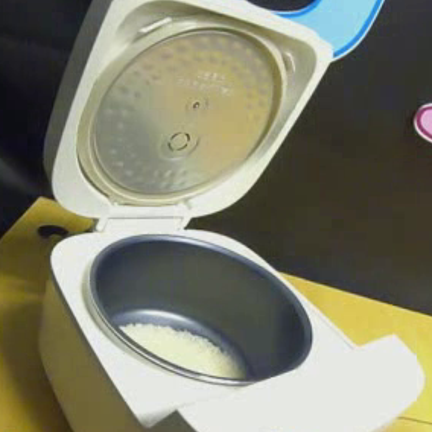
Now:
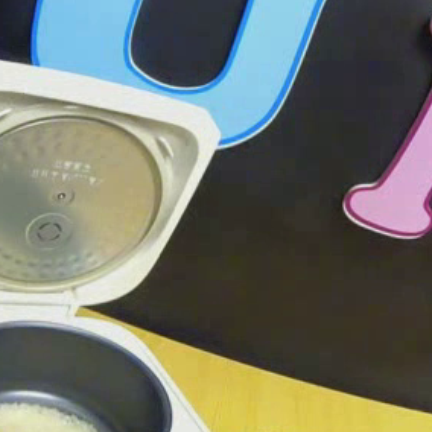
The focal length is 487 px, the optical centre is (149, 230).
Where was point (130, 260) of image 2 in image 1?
[240, 171]
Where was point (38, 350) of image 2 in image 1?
[163, 266]
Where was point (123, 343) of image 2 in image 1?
[244, 254]
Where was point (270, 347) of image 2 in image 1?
[336, 261]
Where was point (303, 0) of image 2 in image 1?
out of view
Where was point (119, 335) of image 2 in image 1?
[236, 247]
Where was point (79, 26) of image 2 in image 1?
out of view
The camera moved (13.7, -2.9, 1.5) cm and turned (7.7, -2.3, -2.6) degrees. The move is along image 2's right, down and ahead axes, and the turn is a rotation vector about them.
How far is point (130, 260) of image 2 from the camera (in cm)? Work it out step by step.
In image 1: (240, 171)
Lens distortion: too large to triangulate
Estimated depth: about 48.9 cm
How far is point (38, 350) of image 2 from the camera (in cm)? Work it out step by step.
In image 1: (163, 266)
Lens distortion: too large to triangulate
Estimated depth: about 46.3 cm
